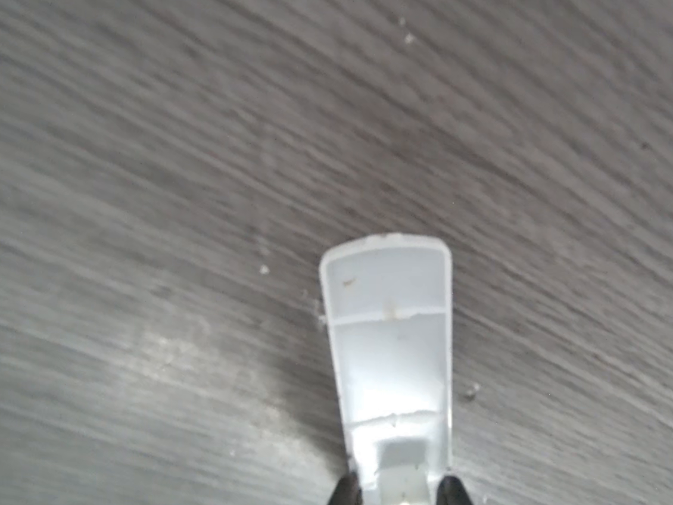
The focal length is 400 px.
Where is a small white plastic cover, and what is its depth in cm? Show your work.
Location: (388, 276)
Opposite edges: (335, 374), (450, 372)
Size in pixels = sqrt((450 - 335)^2 + (374 - 372)^2) = 115 px
Real size ≈ 2.5 cm
Depth = focal length * real size / size in pixels = 400 * 2.5 / 115 = 8.7 cm
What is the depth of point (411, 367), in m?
0.087
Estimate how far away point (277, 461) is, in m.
0.095
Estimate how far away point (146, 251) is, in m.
0.074
